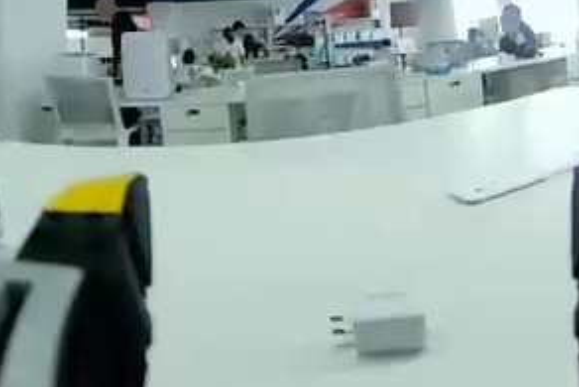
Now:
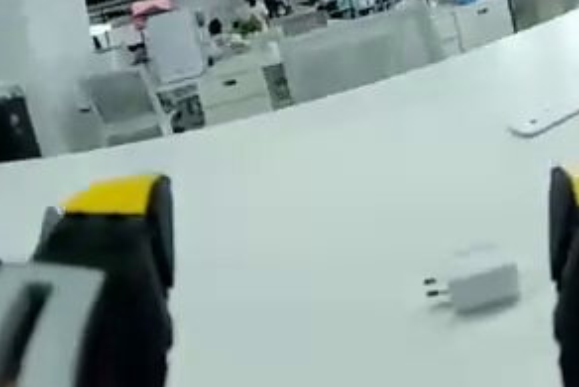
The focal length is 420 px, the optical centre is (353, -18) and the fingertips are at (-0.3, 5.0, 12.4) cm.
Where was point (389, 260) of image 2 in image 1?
[306, 298]
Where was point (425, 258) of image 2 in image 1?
[338, 300]
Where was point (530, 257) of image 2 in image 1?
[440, 312]
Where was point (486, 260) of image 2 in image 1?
[395, 307]
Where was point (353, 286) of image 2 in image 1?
[265, 314]
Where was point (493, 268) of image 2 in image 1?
[401, 316]
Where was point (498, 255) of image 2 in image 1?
[408, 304]
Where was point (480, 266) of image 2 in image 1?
[388, 312]
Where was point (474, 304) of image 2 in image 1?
[378, 349]
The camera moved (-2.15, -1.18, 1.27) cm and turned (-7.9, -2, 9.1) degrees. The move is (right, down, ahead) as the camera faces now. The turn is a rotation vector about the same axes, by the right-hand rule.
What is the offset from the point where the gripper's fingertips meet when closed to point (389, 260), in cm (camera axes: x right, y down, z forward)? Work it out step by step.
Same point in image 1: (306, 298)
Lens distortion: too large to triangulate
Depth ≈ 30.4 cm
Right of the camera ≈ 3.1 cm
Down from the camera ≈ 24.0 cm
Offset = (right, down, depth) - fingertips = (3.1, 24.0, 30.4) - (-0.3, 5.0, 12.4) = (3.4, 19.0, 18.0) cm
Between the fingers? no
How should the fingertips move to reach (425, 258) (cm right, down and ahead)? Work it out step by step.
Same point in image 1: (338, 300)
Lens distortion: too large to triangulate
Depth ≈ 29.4 cm
Right of the camera ≈ 6.0 cm
Down from the camera ≈ 23.3 cm
Offset = (right, down, depth) - fingertips = (6.0, 23.3, 29.4) - (-0.3, 5.0, 12.4) = (6.3, 18.3, 17.0) cm
Between the fingers? no
